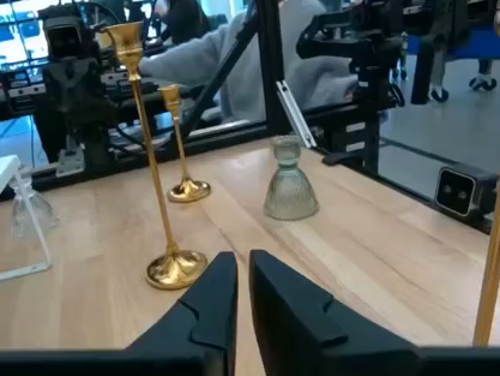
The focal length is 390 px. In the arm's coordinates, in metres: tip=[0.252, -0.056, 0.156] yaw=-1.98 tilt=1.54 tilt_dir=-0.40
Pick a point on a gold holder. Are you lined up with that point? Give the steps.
Gold holder: at (173, 270)
Going straight down, the gripper lands: below the image
Gap right in the image: about -0.067 m
Gap up in the image: about 0.243 m
Image right, in the arm's axes = (cos(yaw), sin(yaw)) = (cos(-1.98), sin(-1.98)) = (-0.398, -0.917)
Image up, in the arm's axes = (-sin(yaw), cos(yaw)) = (0.917, -0.398)
Move = gap right * image right + gap up * image up = -0.067 * (-0.398, -0.917) + 0.243 * (0.917, -0.398) = (0.249, -0.035) m
New position = tip + move = (0.252, -0.056) + (0.249, -0.035) = (0.501, -0.091) m
Distance to move = sqrt(0.249^2 + (-0.035)^2) = 0.251 m
Lined up (within 0.02 m)? 0.251 >= 0.02, so no
